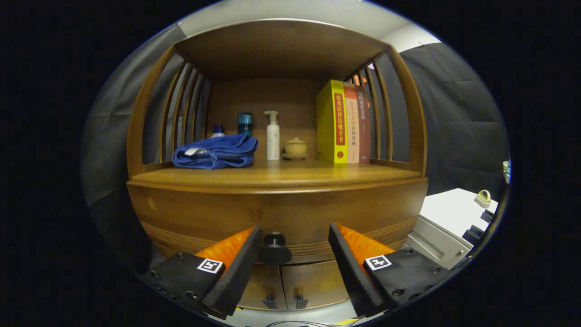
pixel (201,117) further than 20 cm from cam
Yep.
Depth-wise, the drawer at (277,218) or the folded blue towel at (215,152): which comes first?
The drawer.
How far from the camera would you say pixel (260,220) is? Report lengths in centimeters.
17.1 cm.
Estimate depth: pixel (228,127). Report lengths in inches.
20.0 in.
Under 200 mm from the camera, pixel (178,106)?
Nope.
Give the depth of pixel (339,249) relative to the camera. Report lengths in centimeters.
10.1 cm.
